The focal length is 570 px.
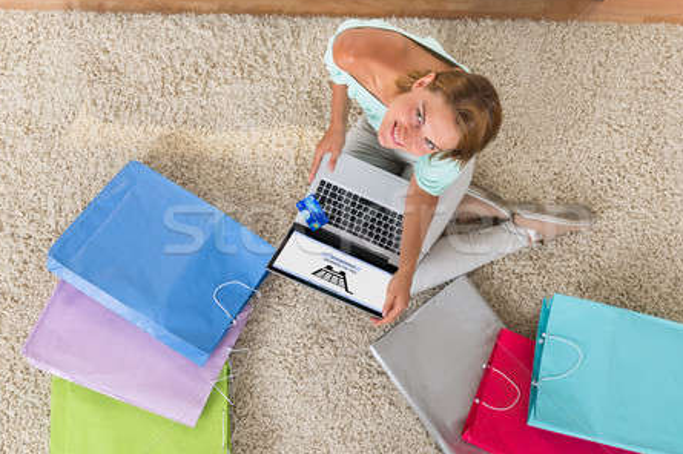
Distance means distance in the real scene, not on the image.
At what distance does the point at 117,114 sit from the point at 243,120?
0.35 meters

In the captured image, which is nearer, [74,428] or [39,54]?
[74,428]

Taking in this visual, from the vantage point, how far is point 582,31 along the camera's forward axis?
162cm

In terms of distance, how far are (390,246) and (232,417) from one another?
594mm

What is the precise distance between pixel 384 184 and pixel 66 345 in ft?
2.72

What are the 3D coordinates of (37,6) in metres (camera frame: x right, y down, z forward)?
(-0.88, -0.64, 1.71)

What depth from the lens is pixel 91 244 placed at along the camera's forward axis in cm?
137

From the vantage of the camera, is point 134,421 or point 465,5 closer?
point 134,421

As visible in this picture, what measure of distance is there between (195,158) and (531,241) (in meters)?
0.93

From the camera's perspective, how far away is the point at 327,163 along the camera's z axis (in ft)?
4.44

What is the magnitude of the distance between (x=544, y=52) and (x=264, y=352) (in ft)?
3.72

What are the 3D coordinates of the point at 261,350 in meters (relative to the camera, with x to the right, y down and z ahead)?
(-0.20, 0.31, 1.48)

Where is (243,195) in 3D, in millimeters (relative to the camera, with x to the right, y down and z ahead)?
(-263, -85, 1567)

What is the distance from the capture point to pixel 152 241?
1.40 meters

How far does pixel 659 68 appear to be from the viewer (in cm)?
159

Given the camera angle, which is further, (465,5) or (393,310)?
(465,5)

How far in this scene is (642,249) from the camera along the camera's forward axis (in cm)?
150

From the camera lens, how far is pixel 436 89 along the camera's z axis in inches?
37.6

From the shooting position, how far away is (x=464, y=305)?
1.44m

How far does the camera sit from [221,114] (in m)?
1.61

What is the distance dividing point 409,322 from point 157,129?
0.86m
